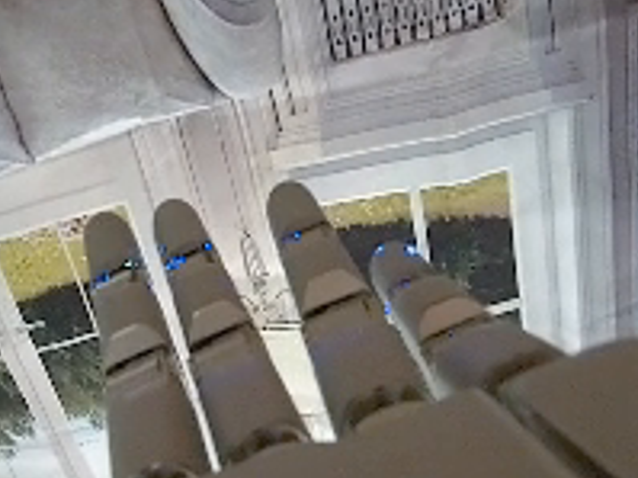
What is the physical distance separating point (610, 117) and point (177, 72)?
368 mm

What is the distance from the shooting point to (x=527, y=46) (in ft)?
2.090

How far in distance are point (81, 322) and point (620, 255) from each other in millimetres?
528

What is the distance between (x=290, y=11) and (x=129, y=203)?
0.235 m

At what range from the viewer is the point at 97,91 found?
25.57 inches

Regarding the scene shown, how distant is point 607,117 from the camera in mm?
662

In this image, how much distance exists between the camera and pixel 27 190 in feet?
2.223

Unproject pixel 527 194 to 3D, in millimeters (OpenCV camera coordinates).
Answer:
(175, -35, 687)

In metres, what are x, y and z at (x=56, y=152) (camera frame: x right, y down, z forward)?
(-0.260, -0.079, 0.667)

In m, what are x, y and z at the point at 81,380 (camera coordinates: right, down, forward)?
(-0.275, 0.150, 0.779)

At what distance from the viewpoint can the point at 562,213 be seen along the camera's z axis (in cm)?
69.5

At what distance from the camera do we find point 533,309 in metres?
0.735

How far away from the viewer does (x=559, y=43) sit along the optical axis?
637mm

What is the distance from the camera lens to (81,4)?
61.5 centimetres

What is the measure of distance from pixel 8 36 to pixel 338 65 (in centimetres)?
29.8

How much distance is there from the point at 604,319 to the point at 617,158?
14.6 centimetres

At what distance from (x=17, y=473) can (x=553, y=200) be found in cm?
68.0

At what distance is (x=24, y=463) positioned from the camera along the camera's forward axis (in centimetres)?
84.1
